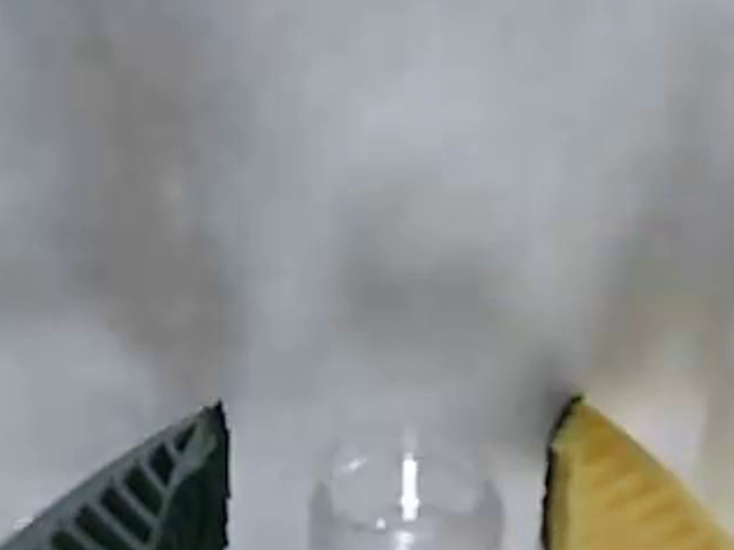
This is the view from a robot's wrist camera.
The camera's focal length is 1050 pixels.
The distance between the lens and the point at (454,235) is 125mm.
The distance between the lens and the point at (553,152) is 120mm.
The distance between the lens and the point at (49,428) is 139mm.
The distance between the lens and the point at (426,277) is 128mm.
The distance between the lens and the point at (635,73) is 115mm.
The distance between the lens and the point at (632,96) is 117mm.
